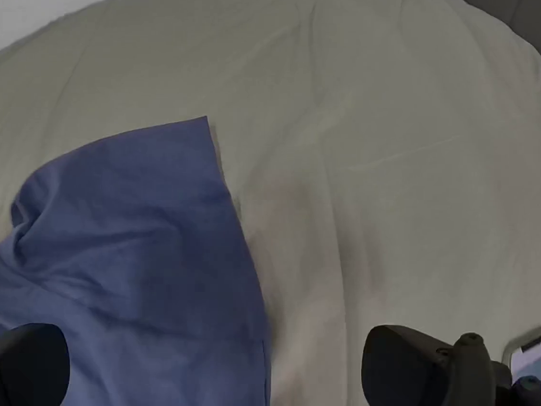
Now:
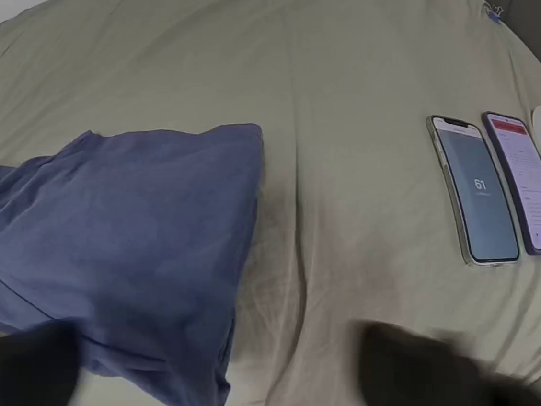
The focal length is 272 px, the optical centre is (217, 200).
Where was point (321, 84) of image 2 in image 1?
hidden
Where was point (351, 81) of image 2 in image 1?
[432, 320]
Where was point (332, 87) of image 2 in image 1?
hidden
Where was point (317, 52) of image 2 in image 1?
[387, 252]
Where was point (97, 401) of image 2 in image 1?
out of view
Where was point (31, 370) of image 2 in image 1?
on the gripper
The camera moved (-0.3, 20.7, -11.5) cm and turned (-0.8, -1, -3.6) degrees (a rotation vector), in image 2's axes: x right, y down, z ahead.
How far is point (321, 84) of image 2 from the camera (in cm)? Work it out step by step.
In image 1: hidden, so can't triangulate
Depth by eye ≈ 24.3 cm
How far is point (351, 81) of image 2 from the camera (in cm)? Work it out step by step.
In image 1: (432, 320)
Lens distortion: too large to triangulate
Depth by eye ≈ 24.2 cm
